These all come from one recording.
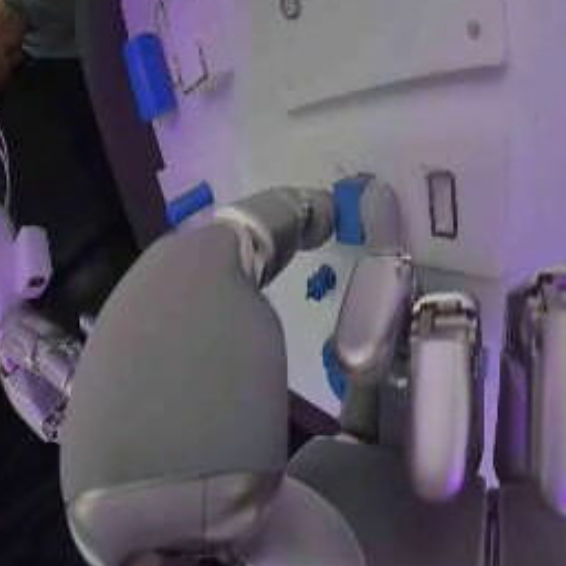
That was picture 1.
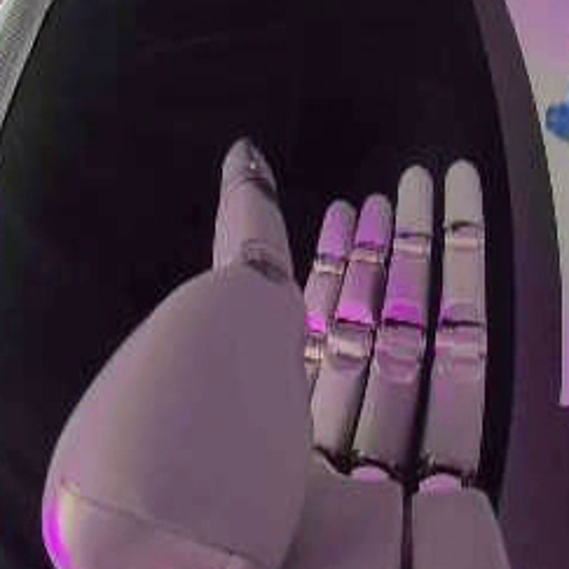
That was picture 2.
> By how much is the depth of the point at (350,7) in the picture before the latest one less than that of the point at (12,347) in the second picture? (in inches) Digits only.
22.4
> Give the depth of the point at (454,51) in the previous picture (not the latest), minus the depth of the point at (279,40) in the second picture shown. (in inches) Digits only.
-25.8
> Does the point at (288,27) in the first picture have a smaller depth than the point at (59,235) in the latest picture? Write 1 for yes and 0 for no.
1
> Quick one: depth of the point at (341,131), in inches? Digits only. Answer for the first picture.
5.4
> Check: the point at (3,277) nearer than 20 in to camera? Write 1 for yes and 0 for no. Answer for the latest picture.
0
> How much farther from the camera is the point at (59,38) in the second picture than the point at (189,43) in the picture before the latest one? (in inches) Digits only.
30.4
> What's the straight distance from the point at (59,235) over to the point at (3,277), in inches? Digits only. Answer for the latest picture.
10.4
